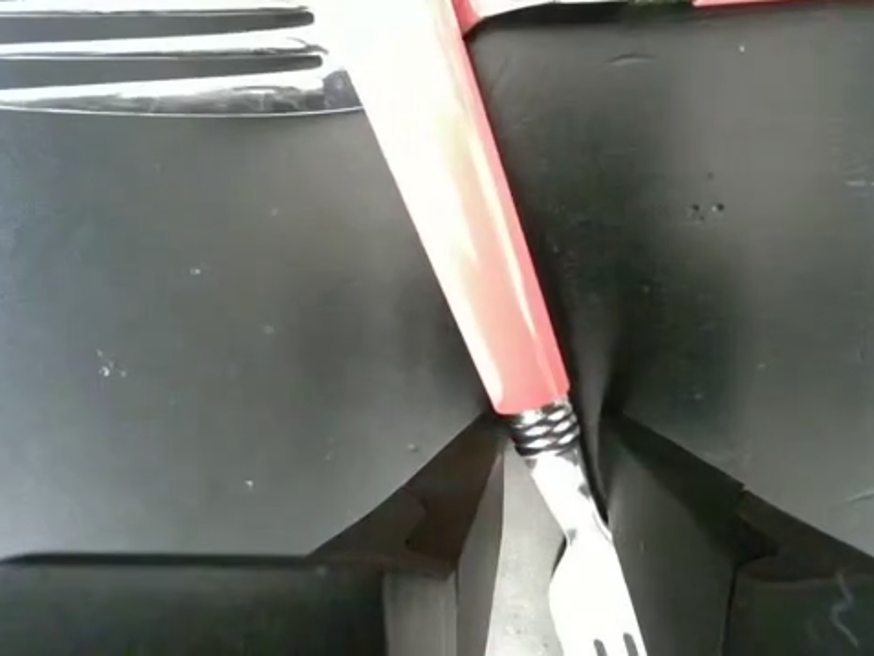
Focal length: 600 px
Does the pink handle located at column 394, row 32 lie closer than 2 inches to the tips of the claw? -> No
